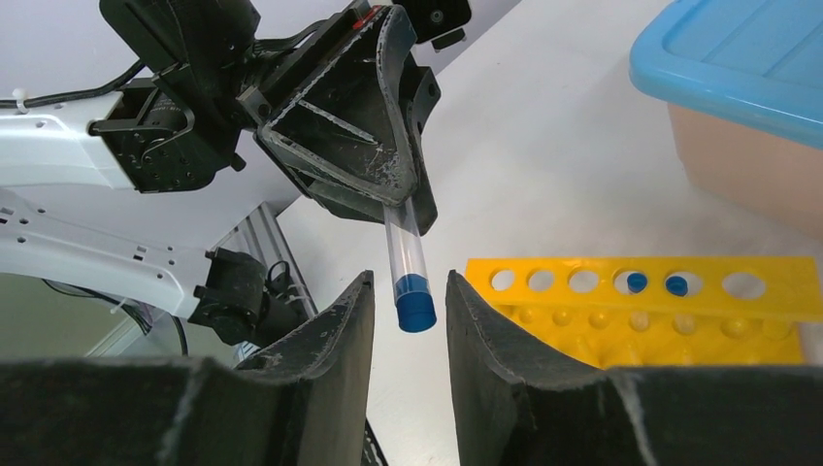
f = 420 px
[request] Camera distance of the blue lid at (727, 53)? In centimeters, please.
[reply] approximately 28.5 centimeters
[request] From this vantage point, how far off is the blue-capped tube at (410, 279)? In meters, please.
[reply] approximately 0.140 meters
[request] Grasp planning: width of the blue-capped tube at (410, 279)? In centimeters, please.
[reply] approximately 1.2 centimeters
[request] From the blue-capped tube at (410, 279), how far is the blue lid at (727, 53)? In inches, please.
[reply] approximately 11.6 inches
